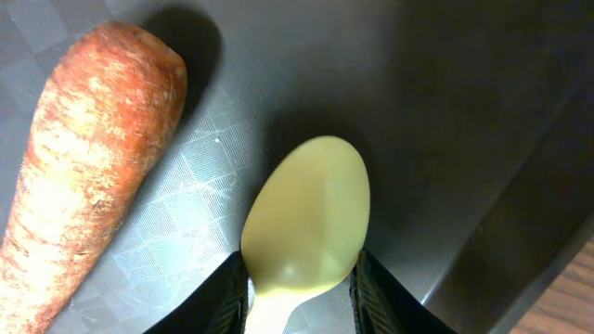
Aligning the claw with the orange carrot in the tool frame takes 1.7 in to the left and 1.8 in up.
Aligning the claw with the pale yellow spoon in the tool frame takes 0.1 in to the right and 1.0 in up.
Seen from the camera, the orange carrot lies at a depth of 2.4 in.
